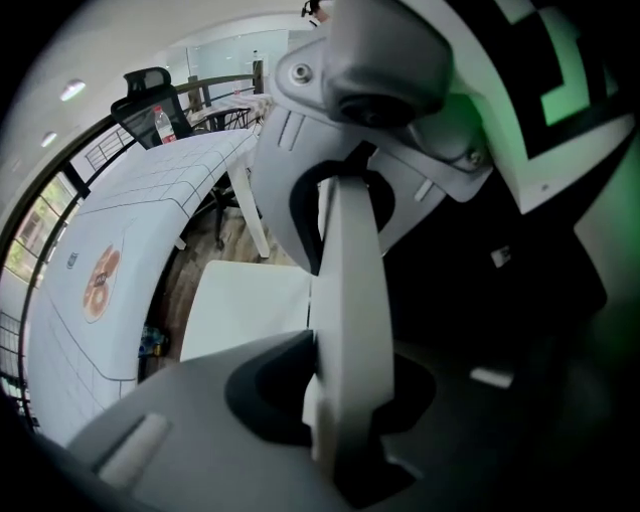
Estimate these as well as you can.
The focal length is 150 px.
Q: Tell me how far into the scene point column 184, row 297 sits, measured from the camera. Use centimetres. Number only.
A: 78.5
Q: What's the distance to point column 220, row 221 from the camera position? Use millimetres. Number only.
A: 973
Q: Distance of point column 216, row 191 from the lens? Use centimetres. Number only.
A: 96.9
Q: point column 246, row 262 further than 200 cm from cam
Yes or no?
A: no
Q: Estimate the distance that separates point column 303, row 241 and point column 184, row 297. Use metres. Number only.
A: 1.151
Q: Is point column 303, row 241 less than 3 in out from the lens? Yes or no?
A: no
